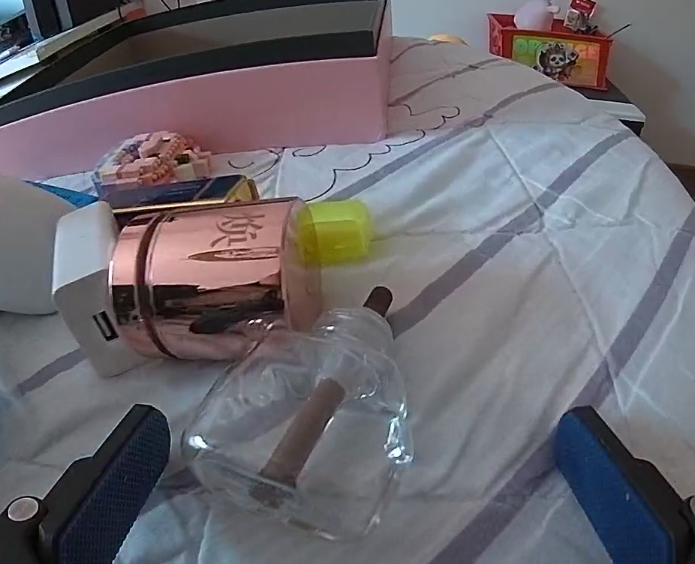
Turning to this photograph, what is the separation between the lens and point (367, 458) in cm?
10.7

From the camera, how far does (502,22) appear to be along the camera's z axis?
3.716 ft

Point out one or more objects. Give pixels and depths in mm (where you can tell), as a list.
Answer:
- rose-gold can (218, 285): 112 mm
- empty glass bottle (301, 442)
- yellow cap (338, 232): 158 mm

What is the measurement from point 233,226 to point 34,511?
0.271 feet

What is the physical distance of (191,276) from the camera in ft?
0.370

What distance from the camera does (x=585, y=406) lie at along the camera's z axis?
0.100 m

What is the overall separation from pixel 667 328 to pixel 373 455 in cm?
10.1

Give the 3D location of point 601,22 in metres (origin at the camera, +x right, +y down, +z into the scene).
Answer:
(0.793, -0.817, 1.126)

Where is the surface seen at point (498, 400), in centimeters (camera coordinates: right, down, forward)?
(4.0, 3.1, 11.4)

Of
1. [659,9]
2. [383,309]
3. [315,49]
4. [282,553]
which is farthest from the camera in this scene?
[659,9]

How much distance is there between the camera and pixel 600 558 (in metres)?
0.079

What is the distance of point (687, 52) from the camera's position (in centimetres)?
110.5

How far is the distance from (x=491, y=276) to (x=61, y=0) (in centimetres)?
138.8

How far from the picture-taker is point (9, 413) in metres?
0.123

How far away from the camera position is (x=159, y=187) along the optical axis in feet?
0.569

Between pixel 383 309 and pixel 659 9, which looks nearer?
pixel 383 309

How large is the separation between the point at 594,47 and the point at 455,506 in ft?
4.305

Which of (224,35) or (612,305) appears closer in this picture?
(612,305)
